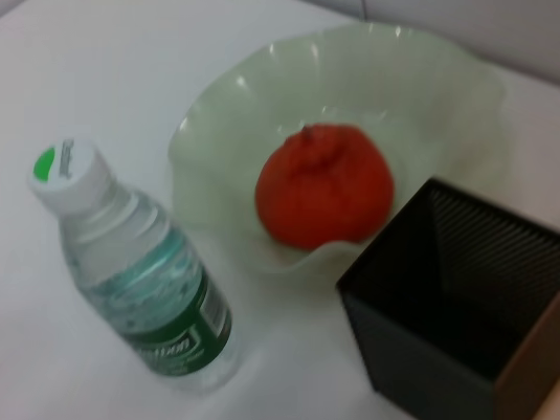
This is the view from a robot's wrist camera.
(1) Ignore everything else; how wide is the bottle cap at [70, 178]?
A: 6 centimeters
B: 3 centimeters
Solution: B: 3 centimeters
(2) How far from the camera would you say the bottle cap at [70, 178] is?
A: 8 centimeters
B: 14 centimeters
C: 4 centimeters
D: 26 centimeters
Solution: D: 26 centimeters
